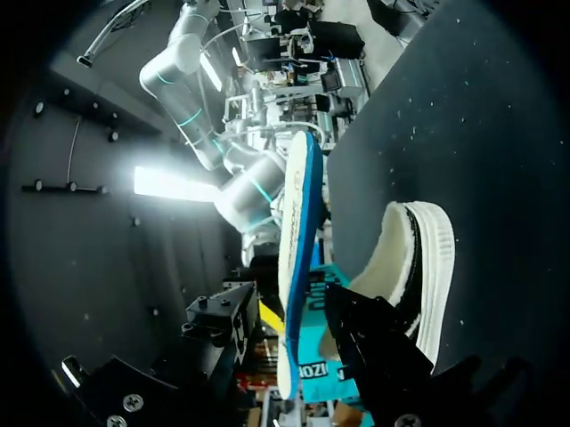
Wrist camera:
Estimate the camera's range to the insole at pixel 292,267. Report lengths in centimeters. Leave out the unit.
10.0
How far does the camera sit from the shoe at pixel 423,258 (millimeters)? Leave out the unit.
128
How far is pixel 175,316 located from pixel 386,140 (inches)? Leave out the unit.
151.7
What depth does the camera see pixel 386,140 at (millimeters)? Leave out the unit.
230
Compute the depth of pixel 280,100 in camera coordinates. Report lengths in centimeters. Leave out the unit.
189.3
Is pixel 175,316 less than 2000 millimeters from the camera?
no
